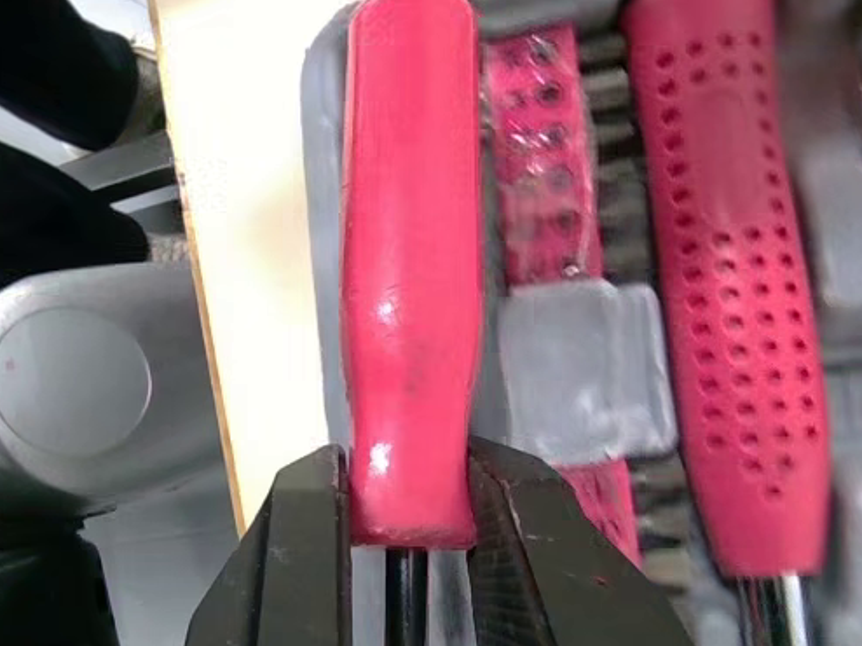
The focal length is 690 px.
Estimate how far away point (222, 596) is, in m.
0.066
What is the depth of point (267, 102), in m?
0.151
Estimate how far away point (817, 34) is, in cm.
11.4
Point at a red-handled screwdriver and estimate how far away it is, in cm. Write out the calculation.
Pixel: (409, 287)
Endpoints: (351, 408), (468, 408)
Span in the image = 468 − 351 = 117 px
Actual span ≈ 1.5 cm
Distance from the camera = focal length × actual span ÷ span in the image = 690 × 1.5 ÷ 117 = 8.8 cm
